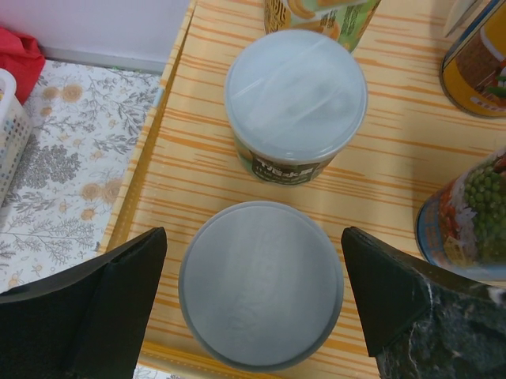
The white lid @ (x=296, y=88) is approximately 66 millimeters in width.
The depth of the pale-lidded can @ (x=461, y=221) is 148 millimeters.
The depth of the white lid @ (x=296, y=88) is 144 millimeters.
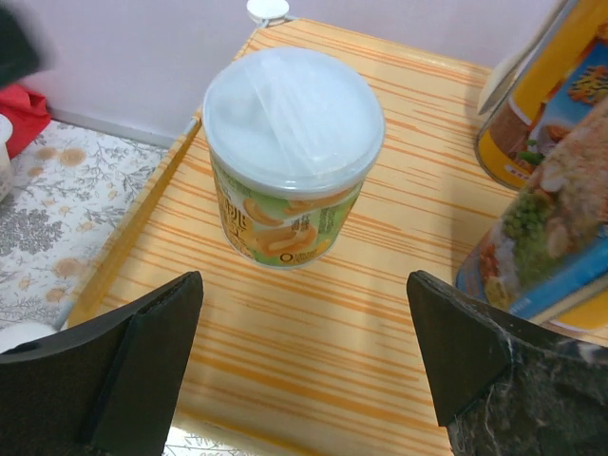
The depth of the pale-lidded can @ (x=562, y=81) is 190 millimeters.
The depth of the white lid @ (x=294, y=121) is 148 millimeters.
